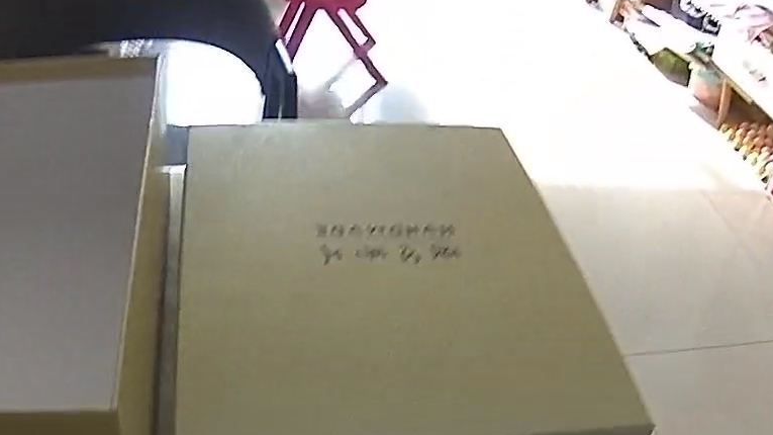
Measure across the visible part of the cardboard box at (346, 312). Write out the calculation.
True span ~ 24.0 cm
Opposite edges: (179, 316), (597, 307)
Span in pixels = sqrt((597 - 179)**2 + (316 - 307)**2) = 418 px
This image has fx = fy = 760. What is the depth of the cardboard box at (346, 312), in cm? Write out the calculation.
Depth = focal length * true span / span in pixels = 760 * 24.0 / 418 = 43.6 cm
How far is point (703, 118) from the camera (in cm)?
235.2
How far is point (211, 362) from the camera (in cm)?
38.1
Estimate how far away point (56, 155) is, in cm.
50.7
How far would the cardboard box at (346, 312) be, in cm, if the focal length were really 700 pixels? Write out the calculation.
Depth = focal length * true span / span in pixels = 700 * 24.0 / 418 = 40.2 cm
